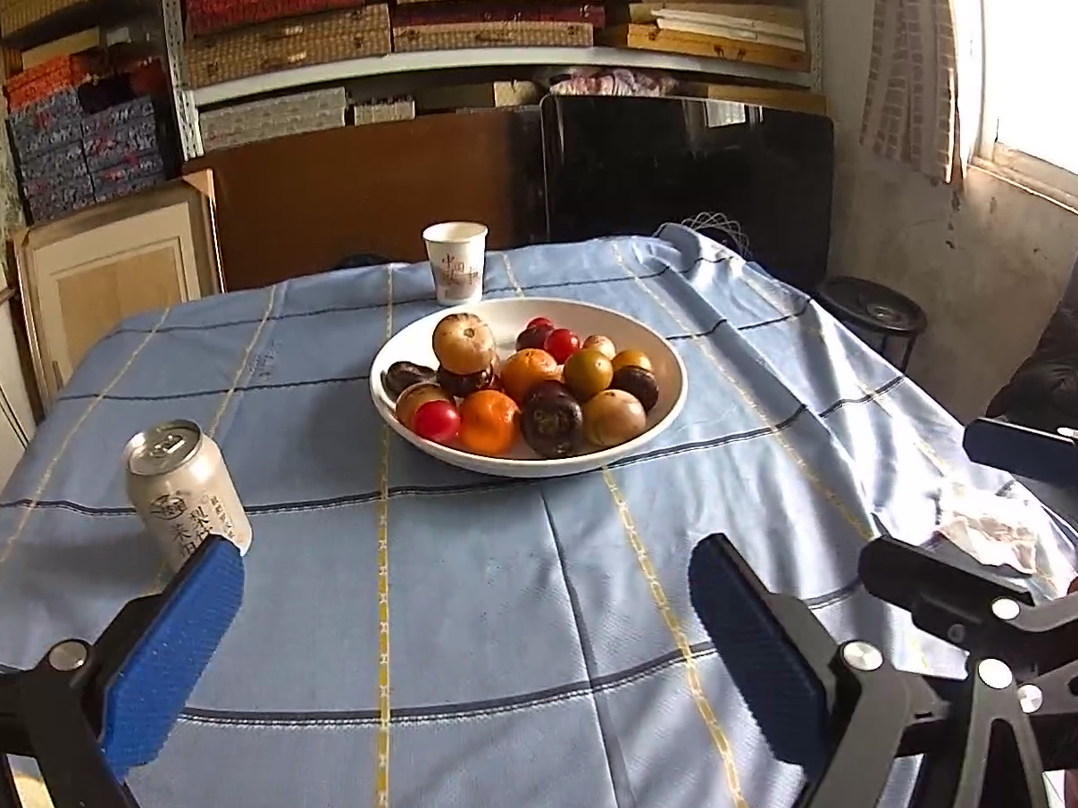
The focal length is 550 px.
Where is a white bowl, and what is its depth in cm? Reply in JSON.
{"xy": [505, 318], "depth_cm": 54.7}
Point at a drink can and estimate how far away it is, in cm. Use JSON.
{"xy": [177, 478], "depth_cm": 27.6}
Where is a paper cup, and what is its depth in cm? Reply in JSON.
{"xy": [455, 245], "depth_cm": 58.9}
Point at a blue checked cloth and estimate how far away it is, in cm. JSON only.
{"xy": [569, 745], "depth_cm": 21.8}
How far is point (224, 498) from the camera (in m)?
0.306
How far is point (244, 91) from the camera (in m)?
1.175
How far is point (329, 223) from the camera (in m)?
1.360
